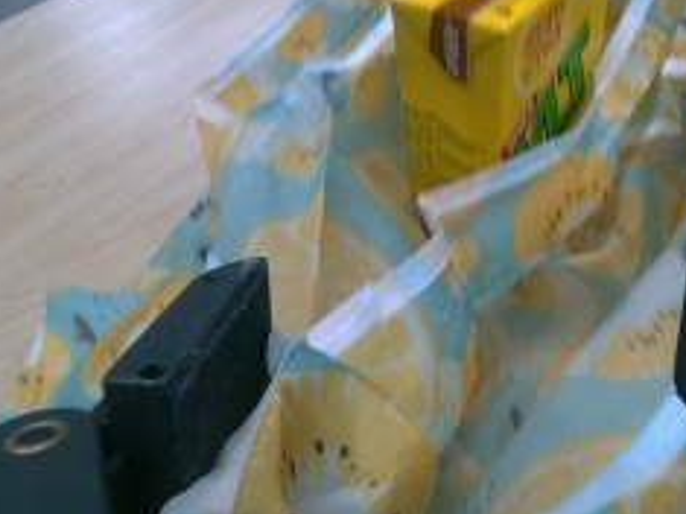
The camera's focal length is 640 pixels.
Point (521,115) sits 19.0 centimeters from the camera.
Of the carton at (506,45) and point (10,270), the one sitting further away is point (10,270).
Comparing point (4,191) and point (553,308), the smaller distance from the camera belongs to point (553,308).
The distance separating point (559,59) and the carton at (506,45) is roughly 3.3 centimeters.
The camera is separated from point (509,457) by 17.7 centimeters.
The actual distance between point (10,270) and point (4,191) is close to 5.8 centimeters.
